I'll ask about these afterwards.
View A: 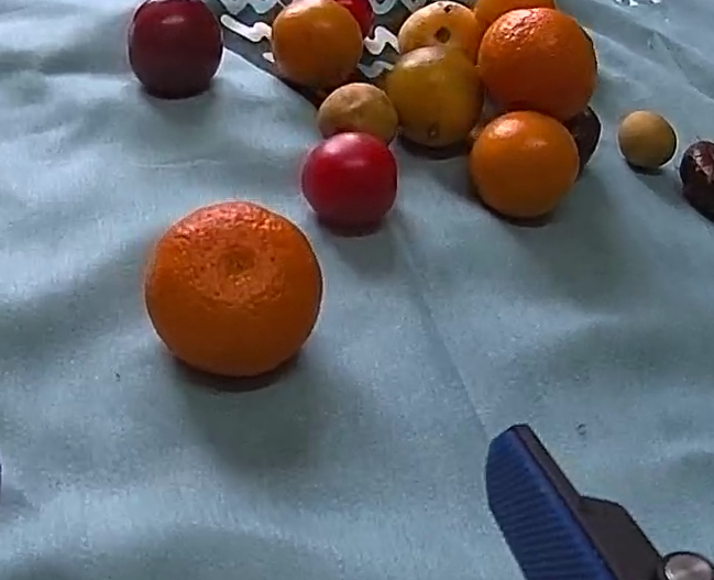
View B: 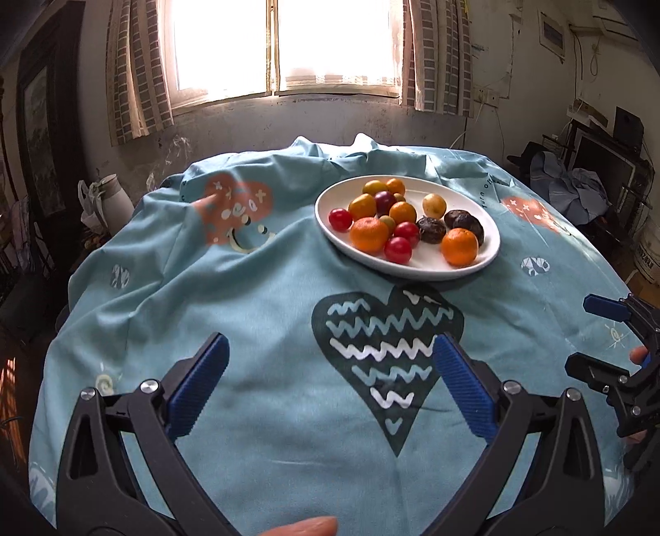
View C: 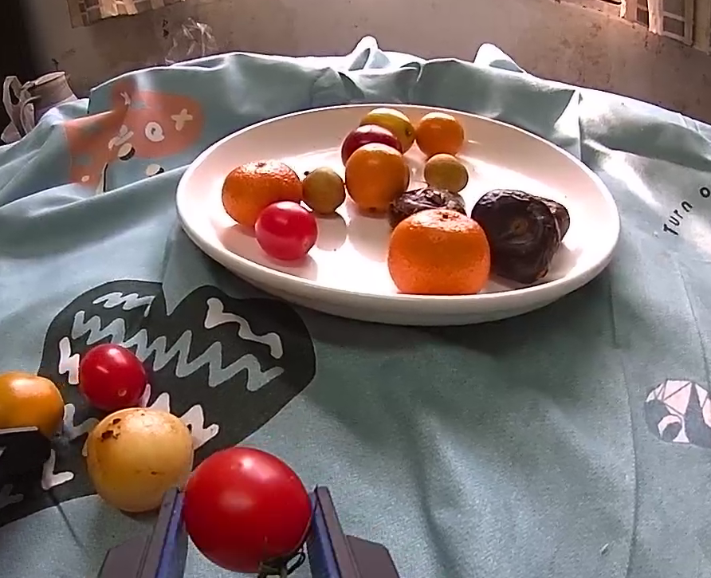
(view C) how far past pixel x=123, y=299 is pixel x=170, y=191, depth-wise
9.1 cm.
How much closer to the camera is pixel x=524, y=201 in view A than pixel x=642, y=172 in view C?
10.5 cm.
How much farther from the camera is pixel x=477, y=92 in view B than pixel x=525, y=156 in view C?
54.9 cm.
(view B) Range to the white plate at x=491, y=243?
27.7 cm.
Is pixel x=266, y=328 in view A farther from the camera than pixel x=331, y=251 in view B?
No.
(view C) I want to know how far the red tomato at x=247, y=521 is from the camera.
9.5 cm.
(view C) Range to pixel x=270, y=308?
22.3 cm.
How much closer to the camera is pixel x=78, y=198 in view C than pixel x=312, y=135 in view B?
69.8 cm.
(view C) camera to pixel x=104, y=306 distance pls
22.8 cm.
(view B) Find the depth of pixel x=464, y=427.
14.5 cm.
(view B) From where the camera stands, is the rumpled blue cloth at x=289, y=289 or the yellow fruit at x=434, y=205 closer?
The rumpled blue cloth.
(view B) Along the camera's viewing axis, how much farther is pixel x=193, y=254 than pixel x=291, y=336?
6.6 cm.
